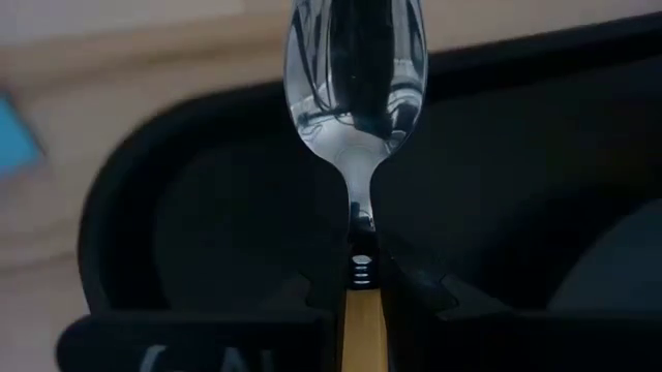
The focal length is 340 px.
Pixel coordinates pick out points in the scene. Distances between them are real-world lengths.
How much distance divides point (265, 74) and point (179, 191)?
0.070 m

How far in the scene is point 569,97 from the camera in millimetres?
200

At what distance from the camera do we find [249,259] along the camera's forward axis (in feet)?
0.547

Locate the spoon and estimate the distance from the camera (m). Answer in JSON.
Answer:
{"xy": [355, 71], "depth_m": 0.095}

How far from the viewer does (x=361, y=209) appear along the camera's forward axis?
98 mm

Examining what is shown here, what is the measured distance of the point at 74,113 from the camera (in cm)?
14.8

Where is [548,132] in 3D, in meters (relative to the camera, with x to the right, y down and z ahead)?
(0.129, -0.034, 0.199)

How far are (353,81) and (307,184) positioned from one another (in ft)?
0.270

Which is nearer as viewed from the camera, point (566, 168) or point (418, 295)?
point (418, 295)

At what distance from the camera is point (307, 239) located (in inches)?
6.80

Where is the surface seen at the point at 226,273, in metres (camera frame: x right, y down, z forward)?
(-0.053, 0.041, 0.164)

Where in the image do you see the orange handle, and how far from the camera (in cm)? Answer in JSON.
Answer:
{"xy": [360, 320], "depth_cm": 9.4}

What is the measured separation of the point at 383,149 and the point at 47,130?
149 mm

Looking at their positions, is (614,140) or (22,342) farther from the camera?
(614,140)

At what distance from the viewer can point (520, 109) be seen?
0.194 metres

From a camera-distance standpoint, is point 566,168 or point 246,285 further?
point 566,168

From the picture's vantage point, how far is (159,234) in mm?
157

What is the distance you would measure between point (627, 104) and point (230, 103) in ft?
0.788

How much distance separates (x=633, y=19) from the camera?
7.18 inches
